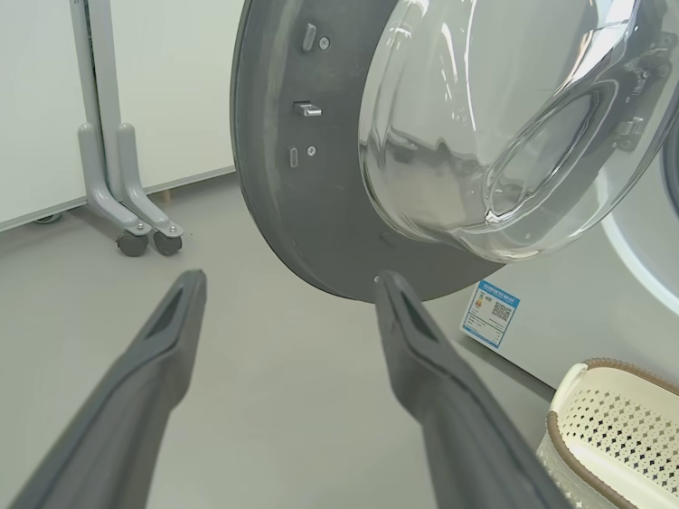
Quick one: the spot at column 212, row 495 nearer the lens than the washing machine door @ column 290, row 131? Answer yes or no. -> no
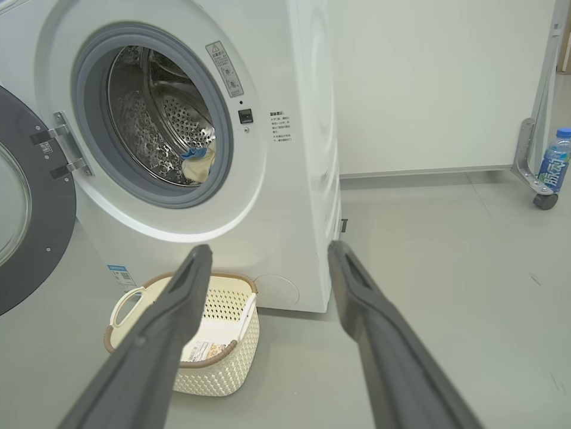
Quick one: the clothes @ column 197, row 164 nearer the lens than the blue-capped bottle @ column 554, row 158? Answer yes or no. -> yes
